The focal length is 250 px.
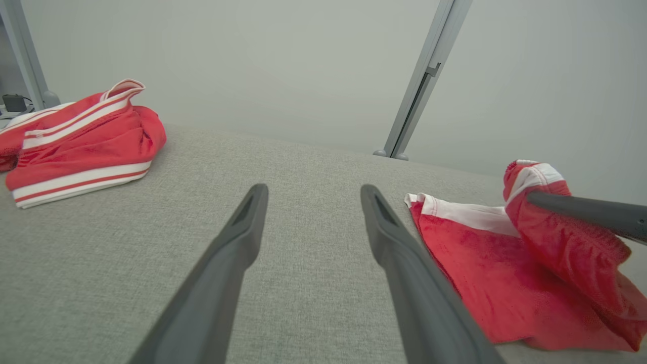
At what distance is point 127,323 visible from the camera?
0.511 feet

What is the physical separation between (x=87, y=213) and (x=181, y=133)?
189mm

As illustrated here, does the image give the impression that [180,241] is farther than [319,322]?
Yes

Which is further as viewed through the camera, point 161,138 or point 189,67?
point 189,67

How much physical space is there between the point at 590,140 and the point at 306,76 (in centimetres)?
87.3

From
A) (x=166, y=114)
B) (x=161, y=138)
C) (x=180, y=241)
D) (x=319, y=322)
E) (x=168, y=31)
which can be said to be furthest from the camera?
(x=166, y=114)

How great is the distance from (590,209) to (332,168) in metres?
0.26

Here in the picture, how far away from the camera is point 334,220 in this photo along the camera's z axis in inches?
10.40

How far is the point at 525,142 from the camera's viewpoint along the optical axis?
2.350 ft

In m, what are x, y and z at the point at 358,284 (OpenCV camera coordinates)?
(0.030, 0.092, 0.207)

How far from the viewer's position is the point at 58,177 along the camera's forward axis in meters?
0.22

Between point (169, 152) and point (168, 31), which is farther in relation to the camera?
point (168, 31)

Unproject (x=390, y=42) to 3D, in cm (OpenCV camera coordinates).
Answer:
(16.3, -31.9, 58.0)

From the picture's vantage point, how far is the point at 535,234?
8.39 inches

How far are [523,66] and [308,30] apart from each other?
544 millimetres

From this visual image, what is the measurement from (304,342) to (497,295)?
172 millimetres

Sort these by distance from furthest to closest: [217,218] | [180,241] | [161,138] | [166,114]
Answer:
[166,114]
[161,138]
[217,218]
[180,241]

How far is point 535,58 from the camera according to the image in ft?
1.92

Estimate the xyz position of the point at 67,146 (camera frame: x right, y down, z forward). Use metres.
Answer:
(-0.261, -0.031, 0.240)

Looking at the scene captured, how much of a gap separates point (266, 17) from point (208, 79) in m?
0.22

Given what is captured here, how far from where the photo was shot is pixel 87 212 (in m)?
0.22

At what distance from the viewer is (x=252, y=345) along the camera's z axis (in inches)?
6.29

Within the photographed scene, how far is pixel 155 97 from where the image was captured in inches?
26.15
